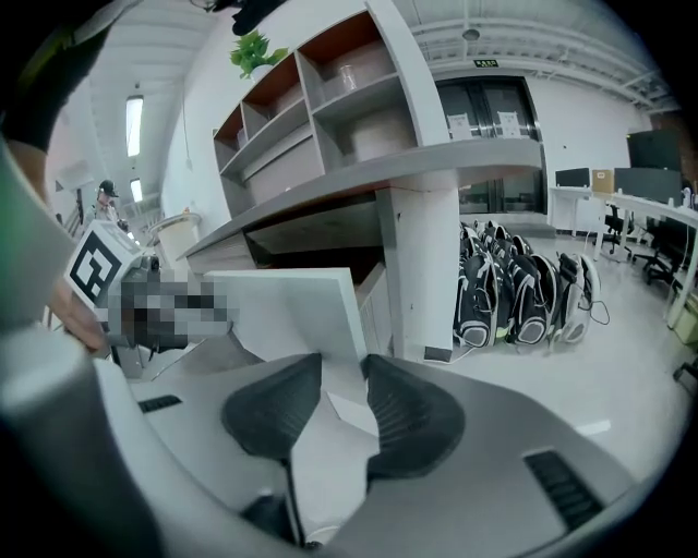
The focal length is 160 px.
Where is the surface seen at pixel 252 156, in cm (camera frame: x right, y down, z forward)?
(-42.8, -53.2, 57.9)

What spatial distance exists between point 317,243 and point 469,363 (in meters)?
0.82

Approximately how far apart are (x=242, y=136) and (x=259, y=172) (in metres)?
0.19

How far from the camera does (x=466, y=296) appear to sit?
1.970 ft

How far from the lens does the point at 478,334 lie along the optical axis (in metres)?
0.57

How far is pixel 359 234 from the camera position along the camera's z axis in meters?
0.15

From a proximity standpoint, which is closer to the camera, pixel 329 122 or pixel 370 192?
pixel 370 192

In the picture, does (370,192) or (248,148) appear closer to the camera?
(370,192)

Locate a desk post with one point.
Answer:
(420, 274)

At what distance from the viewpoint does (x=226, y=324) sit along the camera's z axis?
0.15m

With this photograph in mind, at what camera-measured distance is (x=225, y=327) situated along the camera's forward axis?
152 millimetres

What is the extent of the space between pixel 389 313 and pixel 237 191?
963 millimetres

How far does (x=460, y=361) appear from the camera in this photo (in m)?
0.61

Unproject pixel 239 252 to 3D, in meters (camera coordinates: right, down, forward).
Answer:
(-0.180, -0.038, 0.243)

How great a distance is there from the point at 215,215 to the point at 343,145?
1208mm

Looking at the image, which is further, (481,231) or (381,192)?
(481,231)

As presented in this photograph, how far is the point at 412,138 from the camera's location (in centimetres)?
36.1

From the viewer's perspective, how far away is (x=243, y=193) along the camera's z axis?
73.9 centimetres
